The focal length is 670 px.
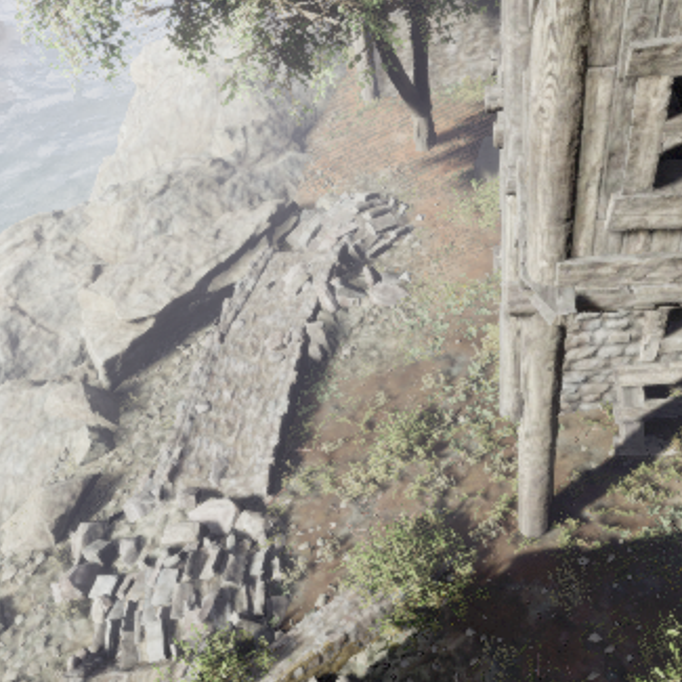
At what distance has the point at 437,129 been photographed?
68.0 feet

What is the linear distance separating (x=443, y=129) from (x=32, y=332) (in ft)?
40.1

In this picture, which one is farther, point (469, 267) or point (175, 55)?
point (175, 55)

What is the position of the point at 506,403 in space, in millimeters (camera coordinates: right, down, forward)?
(2641, 998, 10309)

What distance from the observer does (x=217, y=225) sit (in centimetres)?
1853

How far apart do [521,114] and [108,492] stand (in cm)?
975

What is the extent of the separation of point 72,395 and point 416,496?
7784mm

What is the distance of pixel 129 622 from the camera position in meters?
9.94

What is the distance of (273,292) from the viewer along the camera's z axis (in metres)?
15.4

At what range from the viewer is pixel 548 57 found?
15.7ft

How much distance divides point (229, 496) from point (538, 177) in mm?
7793

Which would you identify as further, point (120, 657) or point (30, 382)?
point (30, 382)

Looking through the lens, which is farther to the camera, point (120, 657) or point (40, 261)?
point (40, 261)

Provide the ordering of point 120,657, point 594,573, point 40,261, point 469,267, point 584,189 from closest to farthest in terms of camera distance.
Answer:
point 584,189
point 594,573
point 120,657
point 469,267
point 40,261

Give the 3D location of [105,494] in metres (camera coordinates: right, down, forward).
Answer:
(-4.11, 2.85, 12.83)

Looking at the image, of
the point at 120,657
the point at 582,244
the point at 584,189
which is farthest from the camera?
the point at 120,657

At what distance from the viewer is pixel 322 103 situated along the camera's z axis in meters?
25.0

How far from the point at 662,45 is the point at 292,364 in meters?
9.62

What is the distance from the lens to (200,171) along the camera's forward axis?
2033cm

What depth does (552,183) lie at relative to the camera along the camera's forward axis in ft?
17.6

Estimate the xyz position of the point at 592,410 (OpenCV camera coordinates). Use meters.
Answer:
(3.98, 1.08, 10.04)

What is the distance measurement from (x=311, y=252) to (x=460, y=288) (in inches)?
155

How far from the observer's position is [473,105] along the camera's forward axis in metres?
21.5
